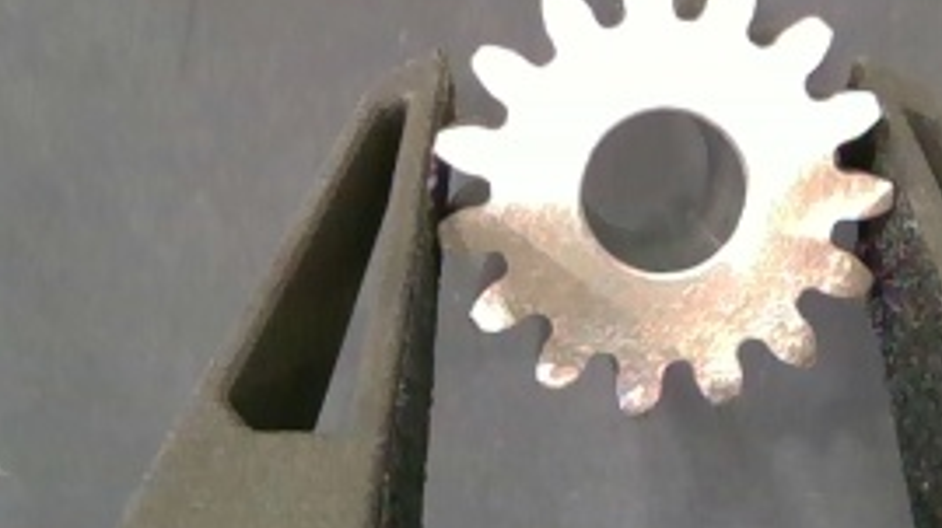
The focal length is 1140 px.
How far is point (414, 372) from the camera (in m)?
0.090
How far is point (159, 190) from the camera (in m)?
0.190
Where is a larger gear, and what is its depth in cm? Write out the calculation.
Pixel: (663, 61)
Edges: (451, 218), (834, 155)
Size in the image = sqrt((834 - 451)^2 + (218 - 155)^2) = 388 px
Actual size: about 3.5 cm
Depth = focal length * actual size / size in the image = 1140 * 3.5 / 388 = 10.3 cm
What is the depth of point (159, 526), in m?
0.070
